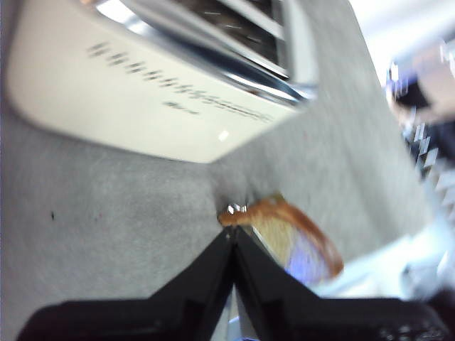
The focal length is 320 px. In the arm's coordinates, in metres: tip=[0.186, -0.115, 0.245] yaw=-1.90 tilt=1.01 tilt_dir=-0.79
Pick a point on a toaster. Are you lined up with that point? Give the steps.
Toaster: pixel (142, 91)
Where the gripper would land if it went straight down: (83, 306)
Gap right in the image ≈ -0.018 m (measured parallel to the ground, though from here the point appears right of the landing spot)
Gap up in the image ≈ 0.141 m
Image right, in the arm's axes = (cos(yaw), sin(yaw)) = (cos(-1.90), sin(-1.90)) = (-0.323, -0.946)
Image up, in the arm's axes = (-sin(yaw), cos(yaw)) = (0.946, -0.323)
Move = gap right * image right + gap up * image up = -0.018 * (-0.323, -0.946) + 0.141 * (0.946, -0.323) = (0.139, -0.029) m
Target = tip + move = (0.186, -0.115) + (0.139, -0.029) = (0.325, -0.144) m
Length of the move = sqrt(0.139^2 + (-0.029)^2) = 0.142 m
Lined up (within 0.02 m)? 0.142 >= 0.02, so no
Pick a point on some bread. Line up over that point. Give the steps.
Bread: pixel (294, 238)
Where the gripper would land if it went straight down: (83, 306)
Gap right in the image ≈ 0.222 m
Gap up in the image ≈ 0.087 m
Image right, in the arm's axes = (cos(yaw), sin(yaw)) = (cos(-1.90), sin(-1.90)) = (-0.323, -0.946)
Image up, in the arm's axes = (-sin(yaw), cos(yaw)) = (0.946, -0.323)
Move = gap right * image right + gap up * image up = 0.222 * (-0.323, -0.946) + 0.087 * (0.946, -0.323) = (0.011, -0.238) m
Target = tip + move = (0.186, -0.115) + (0.011, -0.238) = (0.197, -0.353) m
Length of the move = sqrt(0.011^2 + (-0.238)^2) = 0.238 m
Lined up before moving (within 0.02 m)? 0.238 >= 0.02, so no
